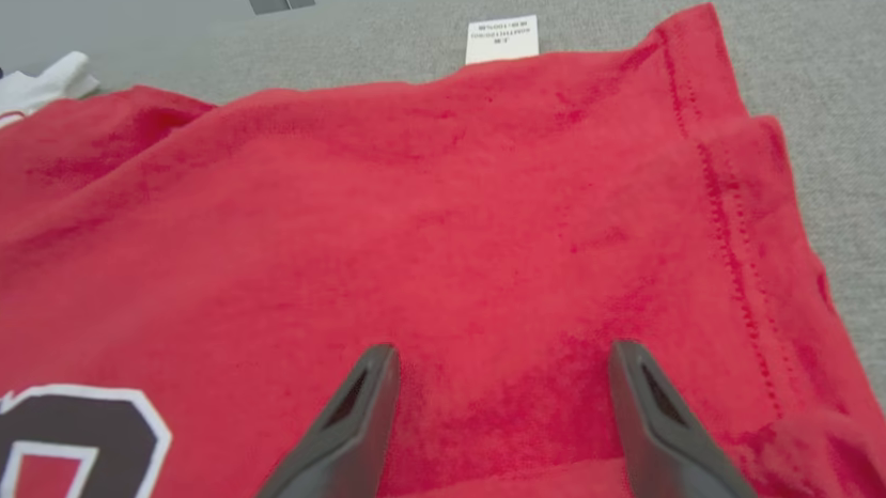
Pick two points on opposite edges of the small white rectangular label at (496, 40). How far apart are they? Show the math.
Actual size ≈ 2.6 cm
Edges: (466, 44), (537, 35)
Size in pixels = √((537 − 466)² + (44 − 35)²) = 72 px
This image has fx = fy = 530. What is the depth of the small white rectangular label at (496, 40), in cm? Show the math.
Depth = focal length × actual size ÷ size in pixels = 530 × 2.6 ÷ 72 = 19.1 cm
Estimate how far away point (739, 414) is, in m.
0.10
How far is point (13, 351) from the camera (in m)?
0.14
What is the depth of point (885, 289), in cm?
11.5
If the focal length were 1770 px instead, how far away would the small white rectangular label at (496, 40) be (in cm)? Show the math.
Depth = focal length × actual size ÷ size in pixels = 1770 × 2.6 ÷ 72 = 63.9 cm
